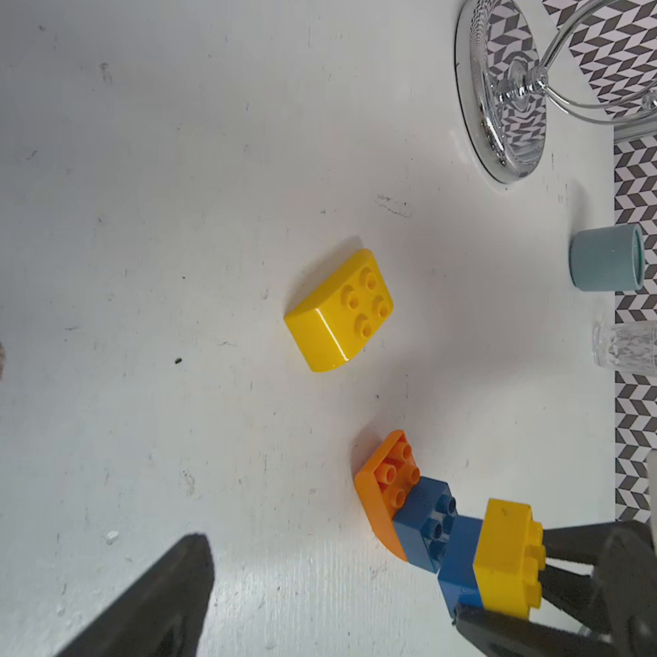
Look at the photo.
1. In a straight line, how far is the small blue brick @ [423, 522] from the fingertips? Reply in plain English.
Measured from the fingertips, the small blue brick @ [423, 522] is 15.9 centimeters away.
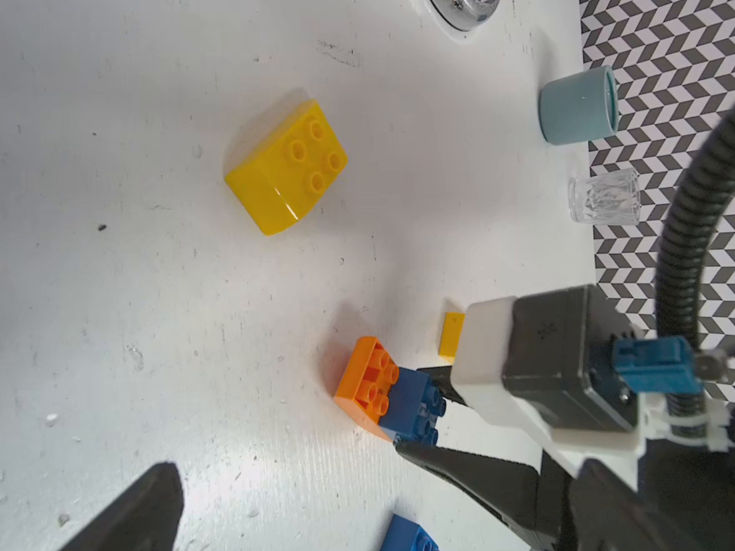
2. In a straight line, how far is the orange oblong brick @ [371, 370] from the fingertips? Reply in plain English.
Measured from the fingertips, the orange oblong brick @ [371, 370] is 13.1 centimeters away.
